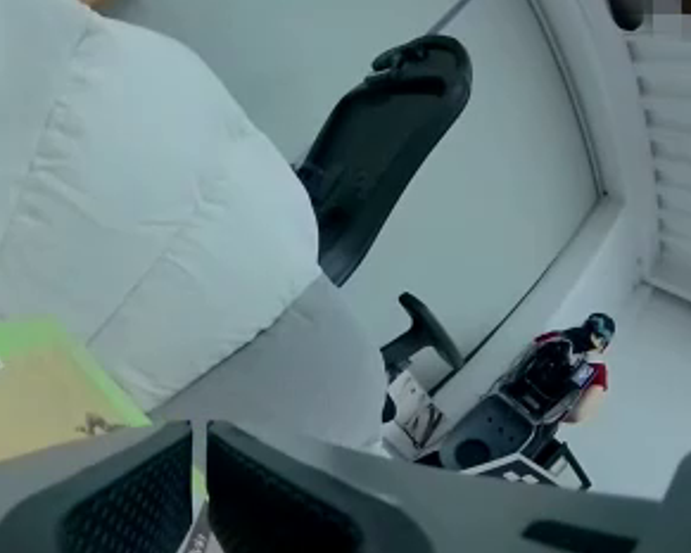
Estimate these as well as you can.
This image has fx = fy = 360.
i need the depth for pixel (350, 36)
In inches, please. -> approx. 51.8 in
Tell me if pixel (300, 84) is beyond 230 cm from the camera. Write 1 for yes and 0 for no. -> 0
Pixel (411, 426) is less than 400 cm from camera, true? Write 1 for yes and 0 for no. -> 1
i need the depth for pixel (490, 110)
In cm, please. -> approx. 179.0 cm
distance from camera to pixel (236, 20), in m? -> approx. 1.078 m
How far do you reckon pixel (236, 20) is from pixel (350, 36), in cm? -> approx. 46.8 cm
